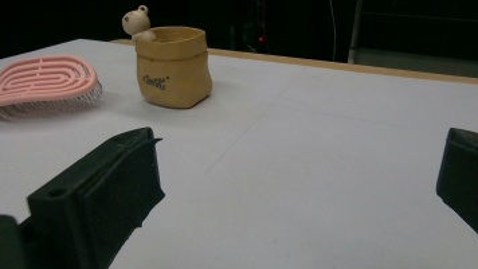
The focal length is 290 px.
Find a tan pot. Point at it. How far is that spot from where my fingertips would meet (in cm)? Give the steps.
Where the fingertips would meet: pixel (296, 147), depth ≈ 11.2 cm
Tan pot: pixel (173, 75), depth ≈ 31.1 cm
Ahead = object depth − fingertip depth = 31.1 − 11.2 = 19.9 cm
Right of the fingertips ≈ -11.5 cm
Down from the fingertips ≈ -6.4 cm
Total distance = √(ahead² + right² + down²) = √(19.9² + (-11.5)² + (-6.4)²) = 23.9 cm
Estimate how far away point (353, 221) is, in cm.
19.1
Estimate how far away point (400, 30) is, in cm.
159.2
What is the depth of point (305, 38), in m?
1.761
